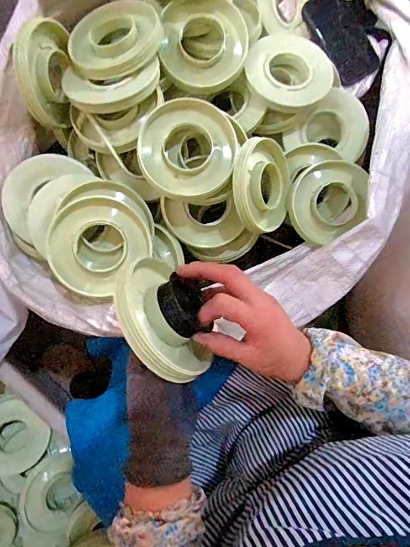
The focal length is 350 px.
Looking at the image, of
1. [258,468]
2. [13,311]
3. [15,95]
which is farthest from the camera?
[13,311]

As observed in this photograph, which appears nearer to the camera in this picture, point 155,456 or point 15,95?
point 155,456

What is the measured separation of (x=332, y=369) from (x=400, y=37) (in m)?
0.561

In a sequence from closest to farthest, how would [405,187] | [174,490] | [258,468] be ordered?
[174,490] < [258,468] < [405,187]

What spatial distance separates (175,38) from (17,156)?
27.9cm

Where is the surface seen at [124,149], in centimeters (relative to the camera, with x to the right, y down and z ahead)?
(-11.6, -18.0, 50.6)

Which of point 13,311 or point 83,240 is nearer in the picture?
point 83,240

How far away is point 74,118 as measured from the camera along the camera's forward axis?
48.8 centimetres

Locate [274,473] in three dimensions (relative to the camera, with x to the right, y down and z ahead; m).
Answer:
(0.081, 0.232, 0.405)

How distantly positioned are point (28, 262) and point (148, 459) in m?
0.331

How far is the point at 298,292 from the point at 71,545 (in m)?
0.578

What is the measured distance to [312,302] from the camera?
480 millimetres

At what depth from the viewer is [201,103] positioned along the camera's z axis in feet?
1.489

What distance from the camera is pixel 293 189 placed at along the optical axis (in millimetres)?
534

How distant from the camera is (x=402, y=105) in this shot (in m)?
0.524

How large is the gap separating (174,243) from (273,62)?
32.0 cm

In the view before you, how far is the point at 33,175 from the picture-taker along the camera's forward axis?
48.4cm

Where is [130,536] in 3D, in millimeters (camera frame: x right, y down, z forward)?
(-61, 216, 287)

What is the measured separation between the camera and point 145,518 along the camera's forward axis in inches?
11.71

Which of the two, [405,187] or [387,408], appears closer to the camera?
[387,408]

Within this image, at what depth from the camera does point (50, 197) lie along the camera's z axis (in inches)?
18.79

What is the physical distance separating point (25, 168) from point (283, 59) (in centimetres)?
41.2

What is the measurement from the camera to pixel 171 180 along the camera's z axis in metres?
0.462
